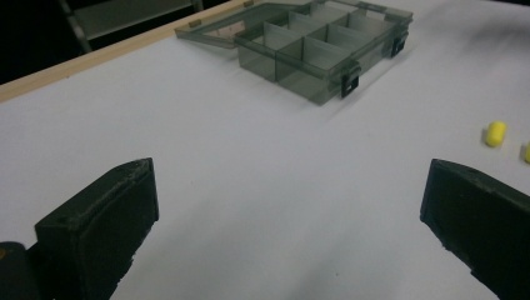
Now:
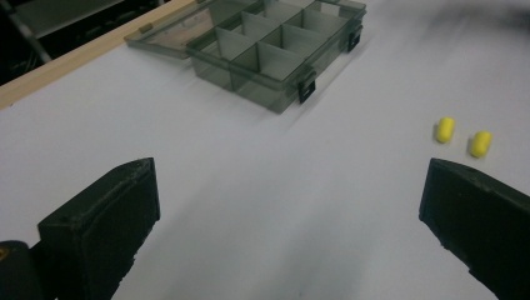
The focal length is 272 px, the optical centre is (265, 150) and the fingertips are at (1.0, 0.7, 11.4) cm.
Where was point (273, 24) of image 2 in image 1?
[319, 23]
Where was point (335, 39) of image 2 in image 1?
[381, 40]
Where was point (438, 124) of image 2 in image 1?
[488, 128]
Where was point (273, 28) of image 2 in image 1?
[319, 26]
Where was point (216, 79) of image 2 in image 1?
[260, 70]
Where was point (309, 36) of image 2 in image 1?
[354, 36]
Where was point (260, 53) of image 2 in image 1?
[305, 47]
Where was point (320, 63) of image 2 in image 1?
[365, 61]
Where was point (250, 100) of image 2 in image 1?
[292, 91]
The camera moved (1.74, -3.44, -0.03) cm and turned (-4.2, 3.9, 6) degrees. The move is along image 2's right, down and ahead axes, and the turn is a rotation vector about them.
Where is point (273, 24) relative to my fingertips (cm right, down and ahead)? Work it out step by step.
Match in image 1: (319, 23)
Lens distortion: small
With the camera's turn undone = (319, 23) rotated by (4.2, -3.9, -6) degrees = (287, -5)
Disparity in y = -5 - 24 = -29 px
Pixels from centre = -5 - 150 = -155 px
Depth = (focal length · move down - pixels from centre · move ahead) / disparity = (272 · (-3.44) - (-155) · (-0.03)) / (-29) = (-935.68 - 4.65) / (-29) = -940.33 / (-29) = 32.4 cm
Right of the camera = (x - centre x) · depth / focal length = (273 - 265) · 32.4 / 272 = 1.0 cm
Down from the camera = (y - centre y) · depth / focal length = (24 - 150) · 32.4 / 272 = -15.0 cm
From the fingertips = (right, down, depth) - fingertips = (1.0, -15.0, 32.4) - (1.0, 0.7, 11.4) = (0.0, -15.7, 21.0) cm
Between the fingers? no
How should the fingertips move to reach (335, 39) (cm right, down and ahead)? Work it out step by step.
Match in image 1: (381, 40)
Lens distortion: small
With the camera's turn undone = (381, 40) rotated by (4.2, -3.9, -6) degrees = (350, 8)
Disparity in y = 8 - 39 = -31 px
Pixels from centre = 8 - 150 = -142 px
Depth = (focal length · move down - pixels from centre · move ahead) / disparity = (272 · (-3.44) - (-142) · (-0.03)) / (-31) = (-935.68 - 4.26) / (-31) = -939.94 / (-31) = 30.3 cm
Right of the camera = (x - centre x) · depth / focal length = (335 - 265) · 30.3 / 272 = 7.8 cm
Down from the camera = (y - centre y) · depth / focal length = (39 - 150) · 30.3 / 272 = -12.4 cm
From the fingertips = (right, down, depth) - fingertips = (7.8, -12.4, 30.3) - (1.0, 0.7, 11.4) = (6.8, -13.1, 18.9) cm
Between the fingers? no
